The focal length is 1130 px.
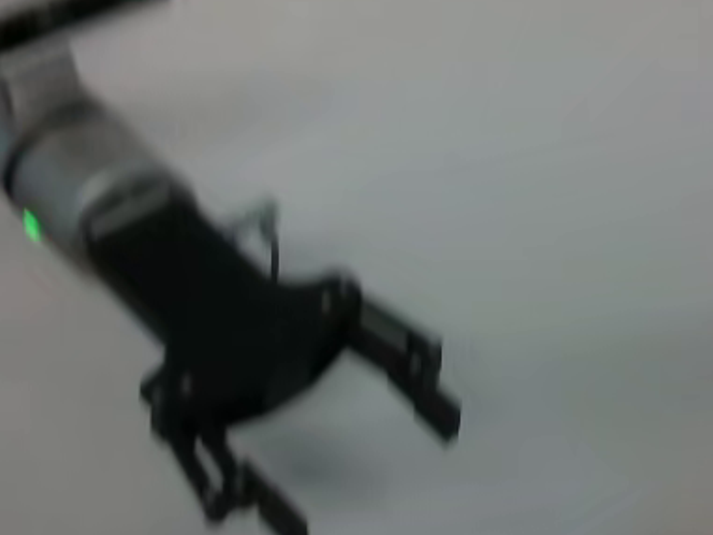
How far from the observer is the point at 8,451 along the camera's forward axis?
0.494 metres

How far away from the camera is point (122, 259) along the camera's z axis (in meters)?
0.390

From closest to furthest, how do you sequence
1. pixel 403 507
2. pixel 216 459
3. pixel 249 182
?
pixel 216 459 < pixel 403 507 < pixel 249 182

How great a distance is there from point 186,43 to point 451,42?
15.2 cm

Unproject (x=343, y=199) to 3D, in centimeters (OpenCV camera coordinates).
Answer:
(-0.6, -3.4, 57.7)

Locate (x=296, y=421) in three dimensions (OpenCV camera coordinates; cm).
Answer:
(-2.6, 6.7, 49.0)

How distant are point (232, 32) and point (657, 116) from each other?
0.817 feet

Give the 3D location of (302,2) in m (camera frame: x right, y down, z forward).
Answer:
(-0.031, -0.156, 0.689)

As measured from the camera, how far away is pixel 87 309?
54.4 centimetres

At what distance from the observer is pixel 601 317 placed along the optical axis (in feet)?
1.679

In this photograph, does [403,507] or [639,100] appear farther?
[639,100]

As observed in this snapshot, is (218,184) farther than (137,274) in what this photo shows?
Yes

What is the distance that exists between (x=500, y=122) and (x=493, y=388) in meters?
0.174

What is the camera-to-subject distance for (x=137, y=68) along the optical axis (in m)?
0.660

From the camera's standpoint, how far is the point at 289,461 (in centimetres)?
47.7

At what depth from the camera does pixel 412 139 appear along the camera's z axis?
60.3 cm

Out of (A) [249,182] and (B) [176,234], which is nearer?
(B) [176,234]

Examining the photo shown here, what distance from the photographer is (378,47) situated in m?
0.656

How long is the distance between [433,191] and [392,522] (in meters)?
0.189

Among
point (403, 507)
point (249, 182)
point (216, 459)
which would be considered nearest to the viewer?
point (216, 459)

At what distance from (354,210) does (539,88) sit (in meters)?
0.132

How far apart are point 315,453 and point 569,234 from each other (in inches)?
6.64

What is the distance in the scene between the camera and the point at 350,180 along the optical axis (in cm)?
58.6
